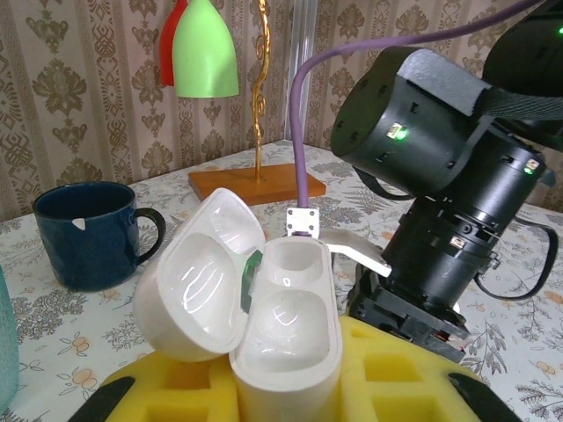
How wide is the dark blue mug at column 84, row 233 where the fingers would close on it?
A. 189 millimetres
B. 107 millimetres
C. 61 millimetres
D. 335 millimetres
Answer: B
What's the camera depth reading for the white charging case at column 288, row 334?
A. 66 millimetres
B. 30 millimetres
Answer: A
What's the spatial distance between the dark blue mug at column 84, row 233 and the lid at column 195, row 280?
A. 292 millimetres
B. 149 millimetres
C. 76 millimetres
Answer: A
